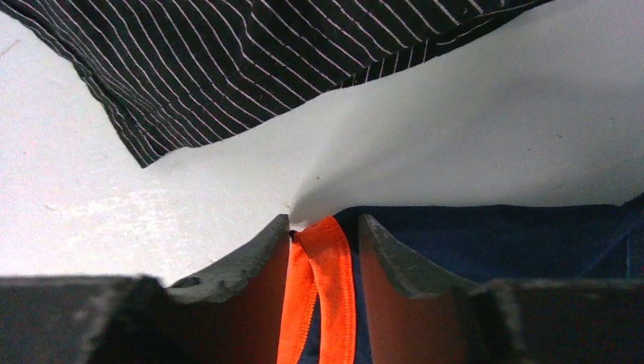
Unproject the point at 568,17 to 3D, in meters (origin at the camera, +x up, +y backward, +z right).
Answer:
(0.062, -0.121, 0.091)

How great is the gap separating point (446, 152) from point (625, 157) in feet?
0.242

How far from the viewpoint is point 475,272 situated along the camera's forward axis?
14.7cm

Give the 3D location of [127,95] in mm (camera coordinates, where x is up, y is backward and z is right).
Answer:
(34, -127, -77)

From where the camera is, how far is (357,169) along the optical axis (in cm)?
14.5

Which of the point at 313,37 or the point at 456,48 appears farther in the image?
the point at 456,48

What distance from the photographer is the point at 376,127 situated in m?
0.139

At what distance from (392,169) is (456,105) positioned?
3.7 centimetres

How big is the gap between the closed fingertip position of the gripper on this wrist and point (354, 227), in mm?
15

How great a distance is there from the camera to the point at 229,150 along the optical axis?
0.146m

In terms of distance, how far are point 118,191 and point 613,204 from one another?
22.7cm

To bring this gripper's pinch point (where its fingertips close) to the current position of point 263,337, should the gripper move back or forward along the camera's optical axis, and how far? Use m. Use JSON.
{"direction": "back", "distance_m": 0.064}

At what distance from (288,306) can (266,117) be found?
96 mm

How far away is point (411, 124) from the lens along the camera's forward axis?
0.137 meters

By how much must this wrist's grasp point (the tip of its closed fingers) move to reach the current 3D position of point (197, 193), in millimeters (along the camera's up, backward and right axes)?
(12, -5, -60)

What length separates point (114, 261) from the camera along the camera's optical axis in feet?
0.559

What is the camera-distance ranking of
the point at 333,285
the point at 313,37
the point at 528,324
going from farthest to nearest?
the point at 333,285 → the point at 313,37 → the point at 528,324

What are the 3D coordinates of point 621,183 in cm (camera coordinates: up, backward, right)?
(0.0, -13.9, 12.8)

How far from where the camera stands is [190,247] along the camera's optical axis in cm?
16.4

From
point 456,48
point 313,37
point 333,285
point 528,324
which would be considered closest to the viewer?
point 528,324

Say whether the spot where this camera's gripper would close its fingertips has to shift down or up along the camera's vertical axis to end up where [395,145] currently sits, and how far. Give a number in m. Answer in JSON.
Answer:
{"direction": "up", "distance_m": 0.034}

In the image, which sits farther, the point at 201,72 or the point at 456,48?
the point at 456,48

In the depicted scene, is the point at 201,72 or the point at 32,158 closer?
the point at 201,72

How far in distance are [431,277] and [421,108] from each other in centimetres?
8.1

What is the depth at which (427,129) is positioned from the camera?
137mm

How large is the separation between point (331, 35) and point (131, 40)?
6.7cm

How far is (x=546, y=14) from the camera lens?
12.1 cm
